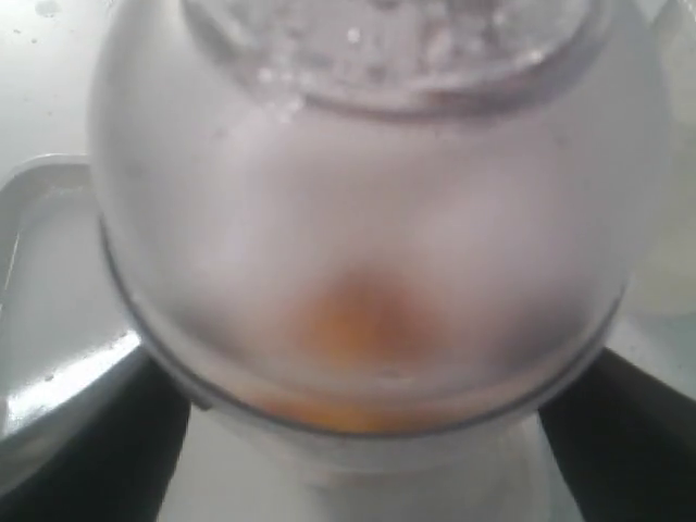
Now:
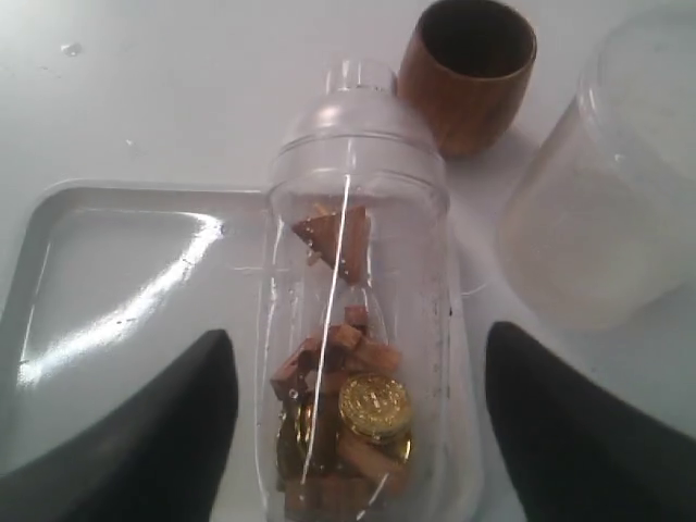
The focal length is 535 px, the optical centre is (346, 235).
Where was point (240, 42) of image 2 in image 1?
out of view
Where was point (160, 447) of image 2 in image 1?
on the gripper
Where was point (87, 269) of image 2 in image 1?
[62, 255]
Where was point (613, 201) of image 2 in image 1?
out of view
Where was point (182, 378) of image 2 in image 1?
on the gripper
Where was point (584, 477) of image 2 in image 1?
on the gripper
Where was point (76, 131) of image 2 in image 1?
[50, 97]
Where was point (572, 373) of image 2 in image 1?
on the gripper
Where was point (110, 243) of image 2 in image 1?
[89, 223]
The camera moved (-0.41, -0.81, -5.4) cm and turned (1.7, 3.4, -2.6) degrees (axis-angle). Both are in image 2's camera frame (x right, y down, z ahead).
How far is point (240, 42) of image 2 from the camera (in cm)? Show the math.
Same point in image 1: out of view, so can't triangulate
Depth by eye ~ 38.3 cm
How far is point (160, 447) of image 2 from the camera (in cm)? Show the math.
Same point in image 1: it moves with the camera, so can't triangulate
Depth by eye ~ 8.0 cm
